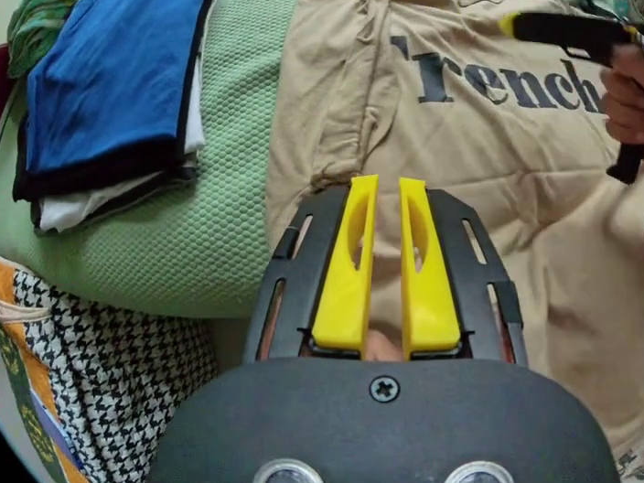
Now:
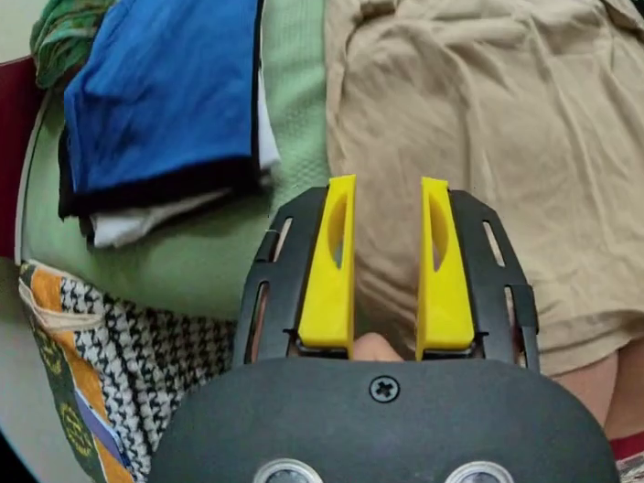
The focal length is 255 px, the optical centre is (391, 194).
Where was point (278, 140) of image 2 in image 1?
[206, 126]
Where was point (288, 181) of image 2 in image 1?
[212, 166]
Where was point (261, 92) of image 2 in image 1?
[196, 81]
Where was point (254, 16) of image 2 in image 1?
[199, 10]
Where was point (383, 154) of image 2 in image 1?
[303, 138]
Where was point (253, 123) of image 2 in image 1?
[183, 108]
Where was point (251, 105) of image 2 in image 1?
[182, 90]
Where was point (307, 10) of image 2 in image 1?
[252, 8]
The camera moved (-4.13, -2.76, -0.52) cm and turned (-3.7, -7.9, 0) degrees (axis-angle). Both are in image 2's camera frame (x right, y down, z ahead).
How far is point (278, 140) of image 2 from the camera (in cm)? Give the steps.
In image 1: (206, 126)
Lens distortion: too large to triangulate
Depth ≈ 23.9 cm
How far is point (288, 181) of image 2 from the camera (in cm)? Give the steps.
In image 1: (212, 166)
Lens distortion: too large to triangulate
Depth ≈ 23.1 cm
